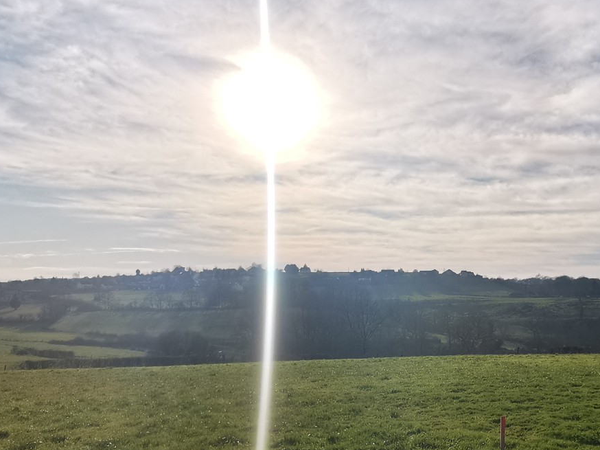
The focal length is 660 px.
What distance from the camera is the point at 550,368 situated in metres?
33.5

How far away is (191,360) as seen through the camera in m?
72.8

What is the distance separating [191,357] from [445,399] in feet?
175

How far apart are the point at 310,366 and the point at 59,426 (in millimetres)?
19347

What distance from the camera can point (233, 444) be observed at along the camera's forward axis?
19502 mm

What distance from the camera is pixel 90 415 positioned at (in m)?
25.2

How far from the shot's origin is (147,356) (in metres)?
74.7

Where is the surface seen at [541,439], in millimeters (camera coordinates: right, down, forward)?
(6739, 6055, 17213)

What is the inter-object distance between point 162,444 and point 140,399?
9177 mm

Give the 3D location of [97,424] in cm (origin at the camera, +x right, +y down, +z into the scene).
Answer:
(-657, 682, 2362)

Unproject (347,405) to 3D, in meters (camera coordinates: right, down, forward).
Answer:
(1.79, 6.88, 24.76)

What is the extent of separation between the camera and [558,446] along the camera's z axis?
16241 millimetres

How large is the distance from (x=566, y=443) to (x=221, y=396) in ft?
51.7

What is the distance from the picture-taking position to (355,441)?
18913mm

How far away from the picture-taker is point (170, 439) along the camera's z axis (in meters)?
20.5

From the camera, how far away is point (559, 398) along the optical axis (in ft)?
76.9

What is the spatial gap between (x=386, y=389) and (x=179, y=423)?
9333 millimetres
